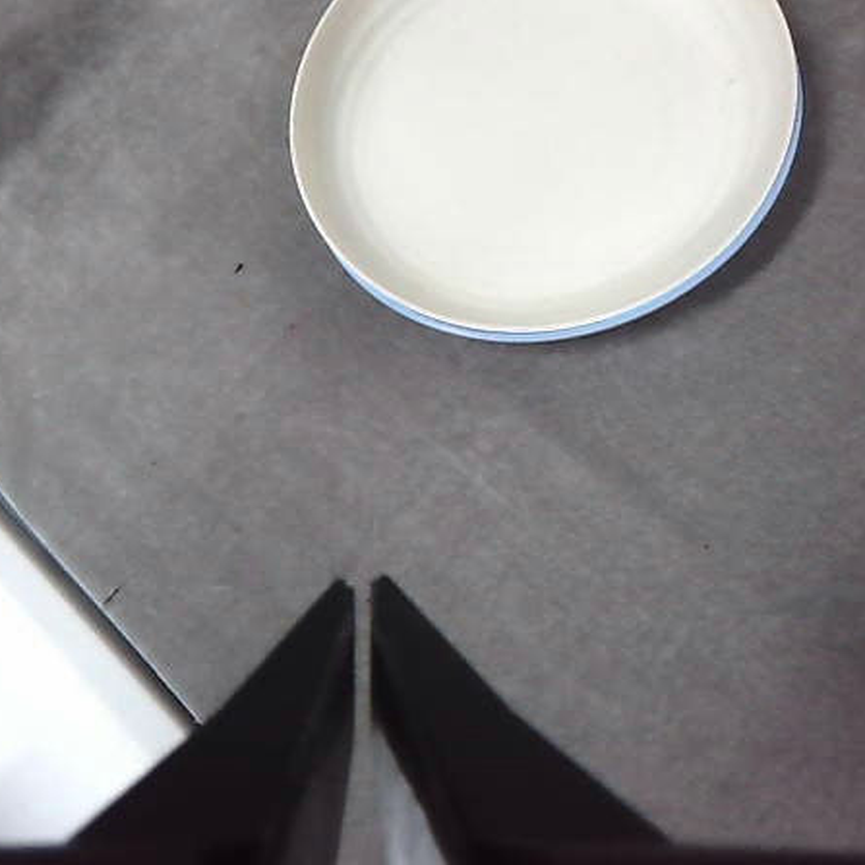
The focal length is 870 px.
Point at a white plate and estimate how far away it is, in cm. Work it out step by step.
Position in the image: (546, 124)
Edge pixels: (291, 138), (796, 138)
Size in the image = 796 - 291 = 505 px
Actual size ≈ 20.3 cm
Depth = focal length × actual size / size in the image = 870 × 20.3 / 505 = 35.0 cm
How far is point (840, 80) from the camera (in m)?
0.357
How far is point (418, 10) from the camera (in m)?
0.412
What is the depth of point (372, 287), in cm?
36.2
